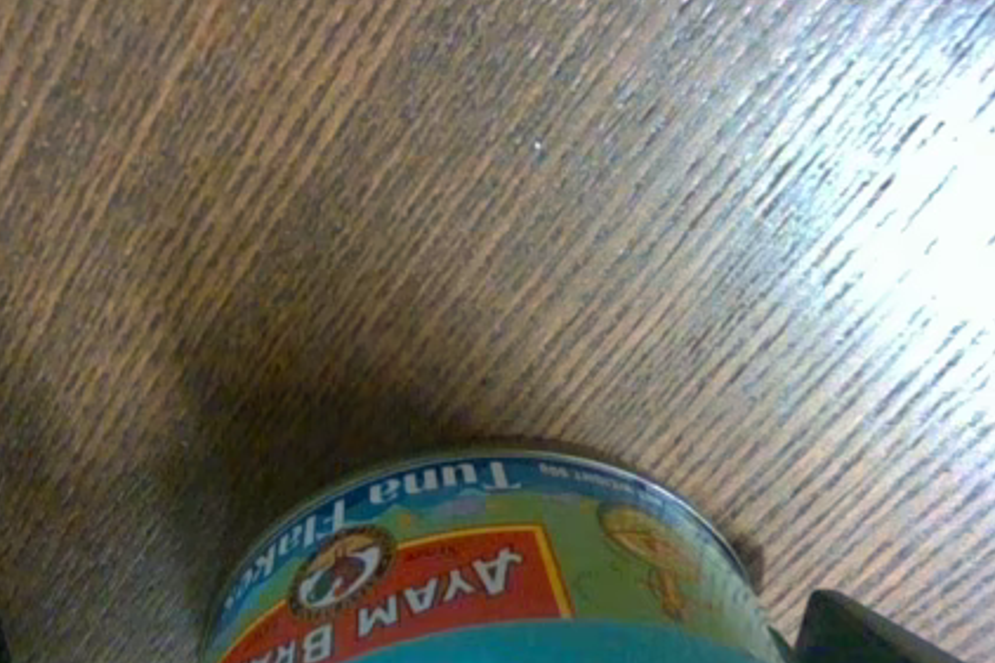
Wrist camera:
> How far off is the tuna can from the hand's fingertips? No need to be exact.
Roughly 3 centimetres.
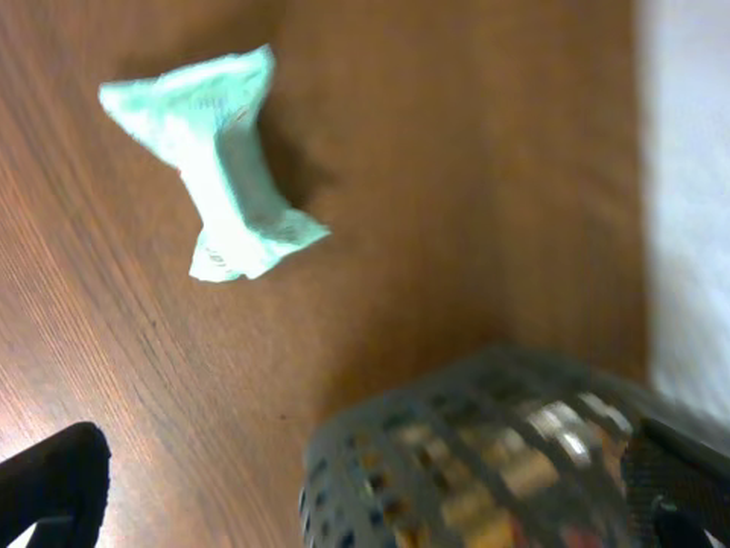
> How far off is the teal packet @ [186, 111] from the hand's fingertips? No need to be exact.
Roughly 21 centimetres.
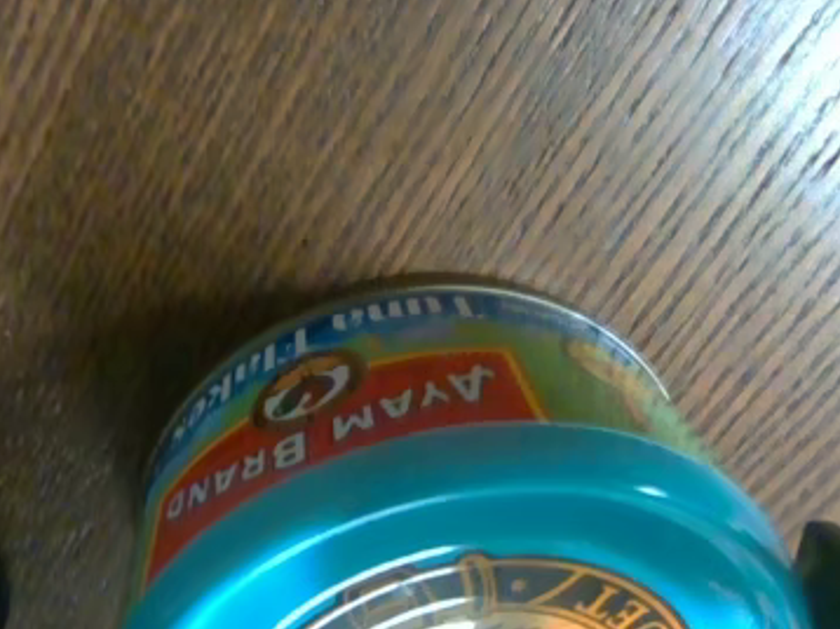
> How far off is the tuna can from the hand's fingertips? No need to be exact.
Roughly 3 centimetres.
